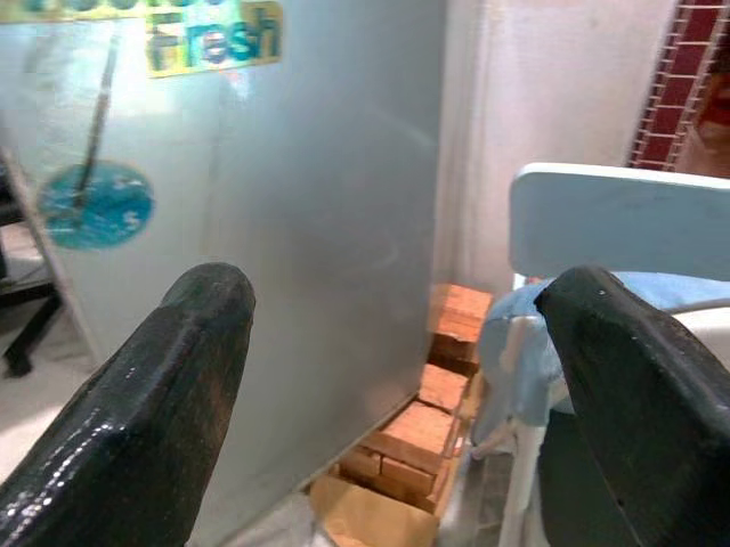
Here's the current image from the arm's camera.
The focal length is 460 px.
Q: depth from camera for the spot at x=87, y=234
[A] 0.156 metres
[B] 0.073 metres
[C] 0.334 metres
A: [C] 0.334 metres
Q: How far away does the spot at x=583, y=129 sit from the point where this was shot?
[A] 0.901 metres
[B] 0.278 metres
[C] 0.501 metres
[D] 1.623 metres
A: [A] 0.901 metres
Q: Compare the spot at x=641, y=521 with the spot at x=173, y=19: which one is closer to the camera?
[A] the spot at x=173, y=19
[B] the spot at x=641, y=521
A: [B] the spot at x=641, y=521
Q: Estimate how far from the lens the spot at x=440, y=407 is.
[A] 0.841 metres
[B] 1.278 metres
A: [A] 0.841 metres
